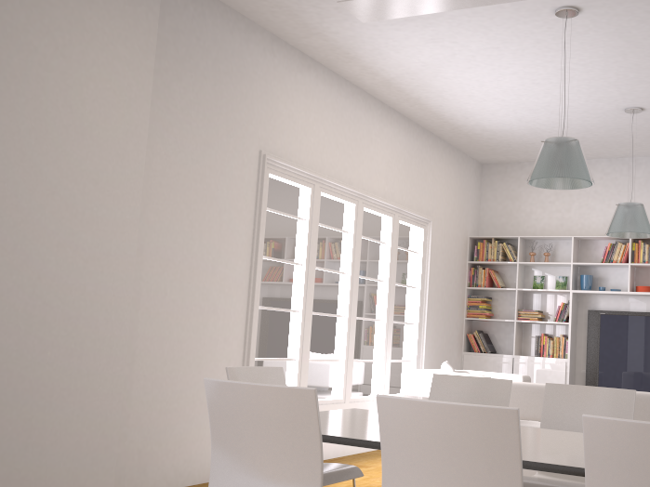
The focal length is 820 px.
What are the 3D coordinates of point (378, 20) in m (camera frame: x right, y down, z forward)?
(0.41, -1.69, 6.25)

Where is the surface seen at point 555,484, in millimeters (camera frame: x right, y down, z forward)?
(1086, 1137, 3818)

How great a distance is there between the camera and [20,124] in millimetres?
4429

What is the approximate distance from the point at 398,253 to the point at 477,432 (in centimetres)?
636

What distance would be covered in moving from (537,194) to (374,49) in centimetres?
432

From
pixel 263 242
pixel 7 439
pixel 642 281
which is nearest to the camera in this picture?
pixel 7 439

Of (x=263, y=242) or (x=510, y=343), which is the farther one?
(x=510, y=343)

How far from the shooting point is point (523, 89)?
7.59 m

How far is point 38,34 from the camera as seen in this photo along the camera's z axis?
4522mm

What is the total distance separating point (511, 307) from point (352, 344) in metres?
3.21

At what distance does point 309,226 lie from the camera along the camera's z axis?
23.6ft

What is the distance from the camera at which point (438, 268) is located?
9584 mm

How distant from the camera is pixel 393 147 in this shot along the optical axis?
858 centimetres

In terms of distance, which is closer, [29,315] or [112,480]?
[29,315]

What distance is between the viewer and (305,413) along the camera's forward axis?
9.13ft

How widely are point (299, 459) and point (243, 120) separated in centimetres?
396

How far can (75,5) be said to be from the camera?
4741mm

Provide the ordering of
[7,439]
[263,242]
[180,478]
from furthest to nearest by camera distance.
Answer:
1. [263,242]
2. [180,478]
3. [7,439]

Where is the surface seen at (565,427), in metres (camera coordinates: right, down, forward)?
(1.26, 0.96, 4.24)

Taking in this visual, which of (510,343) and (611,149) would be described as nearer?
(611,149)

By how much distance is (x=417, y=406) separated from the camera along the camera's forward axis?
2.52m

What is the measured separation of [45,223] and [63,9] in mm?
1193

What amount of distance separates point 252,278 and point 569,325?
15.5ft
